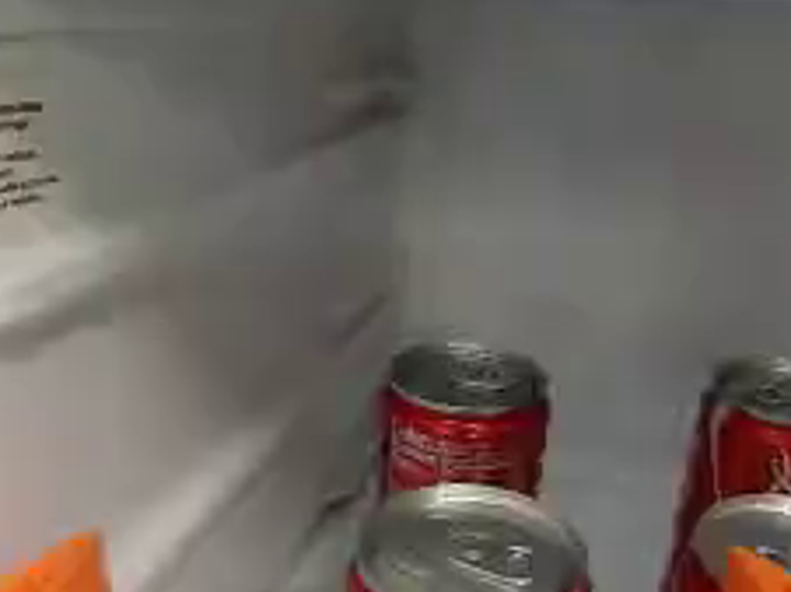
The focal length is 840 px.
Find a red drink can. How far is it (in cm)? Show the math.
Position in the image: (467, 404)
Endpoints: (383, 416), (547, 416)
Apparent size = 547 - 383 = 164 px
True size ~ 5.4 cm
Depth = focal length * true size / apparent size = 840 * 5.4 / 164 = 27.7 cm
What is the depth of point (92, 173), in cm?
18.1
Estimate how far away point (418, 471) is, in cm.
27.2
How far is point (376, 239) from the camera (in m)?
0.37
